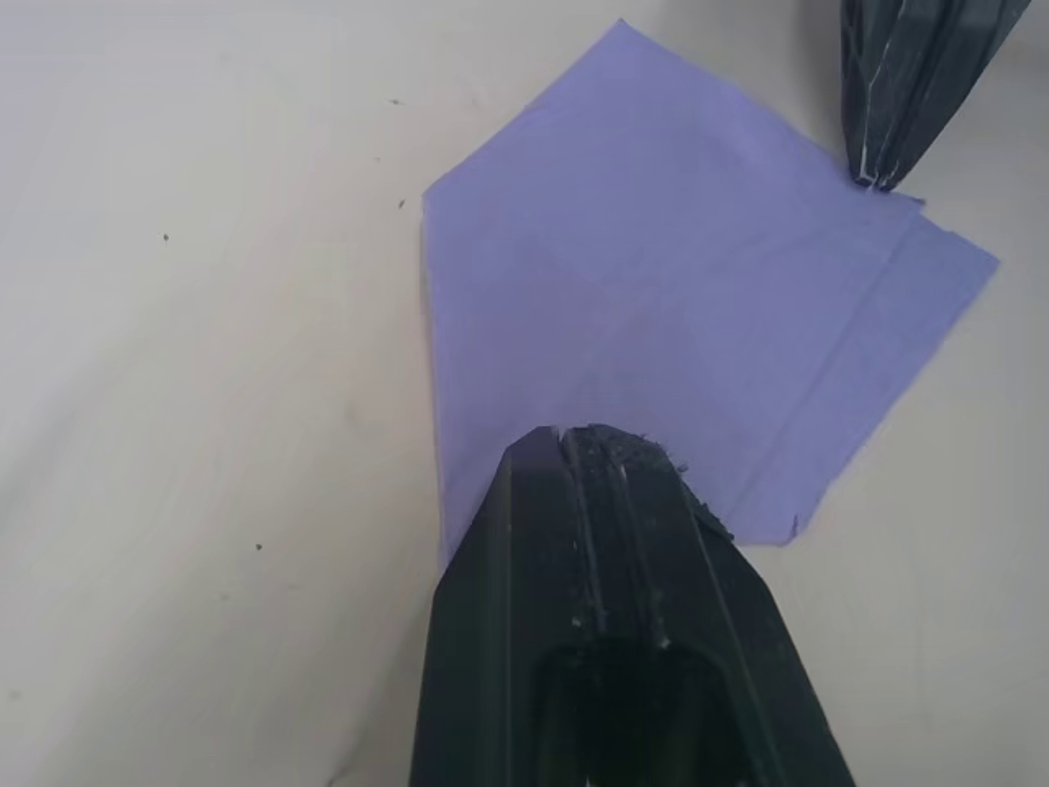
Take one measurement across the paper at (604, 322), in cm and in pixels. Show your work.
Real size ≈ 9.0 cm
Endpoints: (430, 192), (825, 487)
Size in pixels = √((825 − 430)² + (487 − 192)²) = 493 px
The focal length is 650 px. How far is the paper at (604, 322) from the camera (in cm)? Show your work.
Distance from the camera = focal length × real size / size in pixels = 650 × 9.0 / 493 = 11.9 cm
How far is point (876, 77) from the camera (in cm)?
12.8
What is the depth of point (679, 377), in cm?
11.1
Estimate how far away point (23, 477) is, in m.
0.102
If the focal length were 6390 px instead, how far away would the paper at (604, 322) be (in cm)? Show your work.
Distance from the camera = focal length × real size / size in pixels = 6390 × 9.0 / 493 = 116.7 cm
